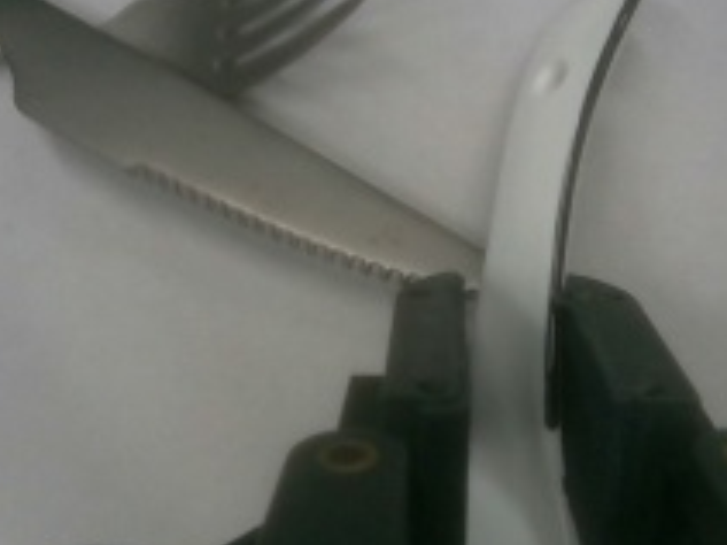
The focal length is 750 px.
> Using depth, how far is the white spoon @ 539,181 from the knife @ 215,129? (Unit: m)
0.057 meters
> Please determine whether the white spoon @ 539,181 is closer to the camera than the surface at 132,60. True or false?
true
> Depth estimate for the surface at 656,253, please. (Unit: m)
0.111 meters
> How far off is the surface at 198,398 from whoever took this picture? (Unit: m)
0.126 meters
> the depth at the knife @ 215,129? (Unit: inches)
5.0 inches
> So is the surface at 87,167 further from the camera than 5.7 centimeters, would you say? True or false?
true
